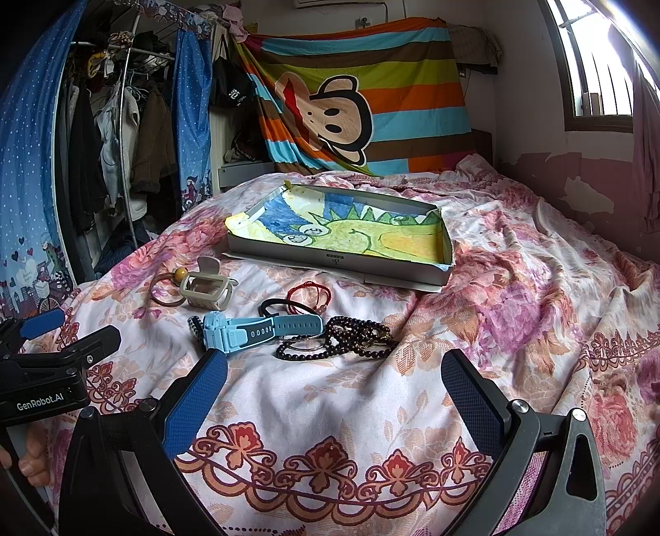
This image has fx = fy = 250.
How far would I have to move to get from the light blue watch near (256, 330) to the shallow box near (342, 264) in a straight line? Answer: about 17 centimeters
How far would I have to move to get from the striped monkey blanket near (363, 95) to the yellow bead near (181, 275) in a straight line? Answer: about 166 centimeters
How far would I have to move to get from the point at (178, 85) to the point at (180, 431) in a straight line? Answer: about 140 centimeters
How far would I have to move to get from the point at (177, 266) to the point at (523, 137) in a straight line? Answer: about 188 centimeters
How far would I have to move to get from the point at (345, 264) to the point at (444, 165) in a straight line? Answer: about 153 centimeters
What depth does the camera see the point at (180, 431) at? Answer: about 6 centimeters
